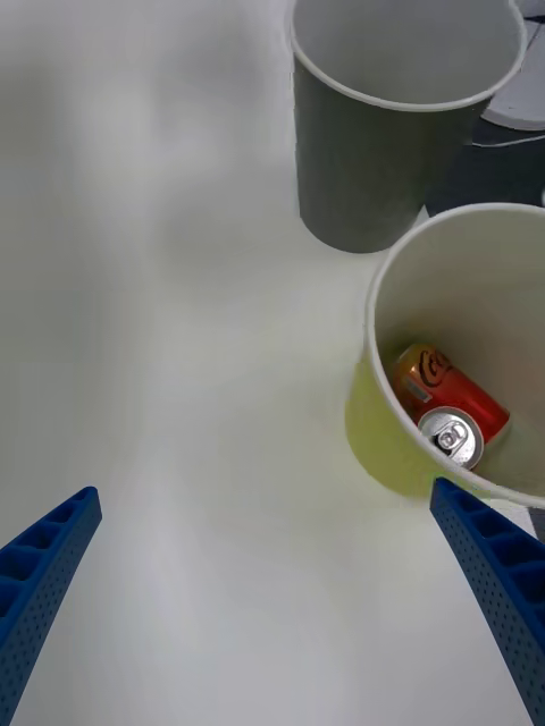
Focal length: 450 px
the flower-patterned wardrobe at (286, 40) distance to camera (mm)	Not in frame
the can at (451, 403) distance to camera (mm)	446
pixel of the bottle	Bottle not visible
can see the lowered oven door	No
